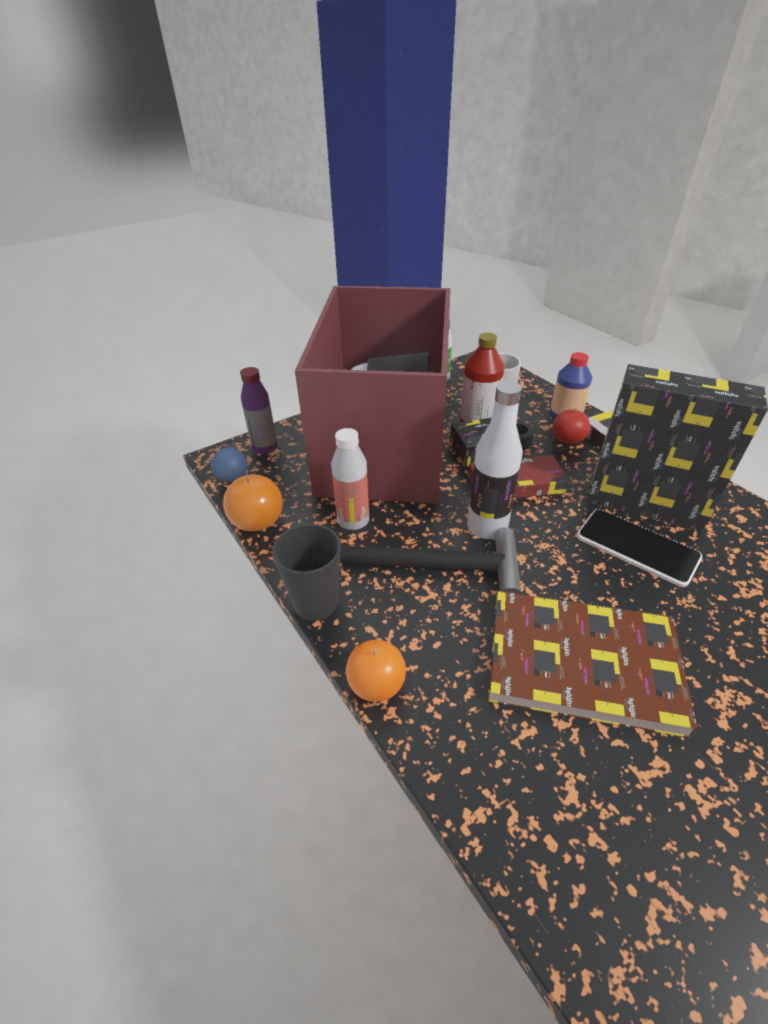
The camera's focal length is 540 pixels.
i need the depth for the bottle at (496,465)
No need to be exact. Don't use digits.
Answer: Seventy centimetres.
Point (50,1016) nearer to the lens than the cup at (310,555)?
Answer: No.
please estimate depth for the ball at (229,464)
No need to be exact. Don't use digits.
Answer: Eighty-six centimetres.
Find the depth of point (452,461). No need to be exact. Don't use digits.
Answer: Ninety-three centimetres.
What is the depth value of the phone at (640,547)? No need to be exact. Don't use digits.
Answer: Seventy-six centimetres.
Point (686,480) is how far from the camera? No need to be exact. Don't use digits.
Answer: Seventy-five centimetres.
Does point (681,367) appear deeper in the image than point (185,630)?
Answer: Yes.
